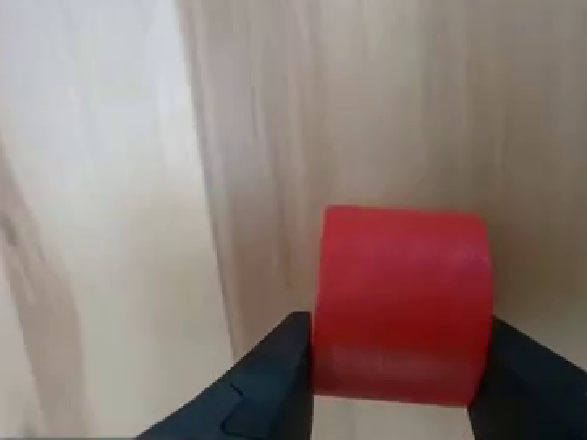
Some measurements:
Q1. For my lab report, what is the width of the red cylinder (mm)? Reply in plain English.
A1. 29 millimeters, roughly.

